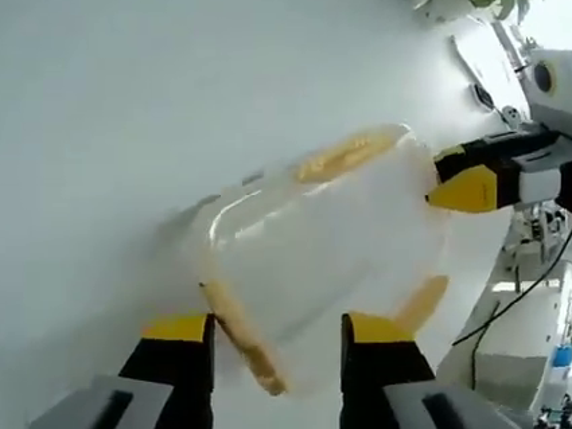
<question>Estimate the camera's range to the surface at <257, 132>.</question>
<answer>The camera is 20.9 centimetres from the surface at <257, 132>.</answer>
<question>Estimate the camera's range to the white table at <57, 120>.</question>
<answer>The camera is 13.5 centimetres from the white table at <57, 120>.</answer>
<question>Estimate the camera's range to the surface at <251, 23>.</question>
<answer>The camera is 21.6 centimetres from the surface at <251, 23>.</answer>
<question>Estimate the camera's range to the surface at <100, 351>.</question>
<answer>The camera is 13.5 centimetres from the surface at <100, 351>.</answer>
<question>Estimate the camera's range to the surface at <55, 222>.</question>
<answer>The camera is 13.2 centimetres from the surface at <55, 222>.</answer>
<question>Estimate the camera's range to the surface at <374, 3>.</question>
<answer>The camera is 33.3 centimetres from the surface at <374, 3>.</answer>
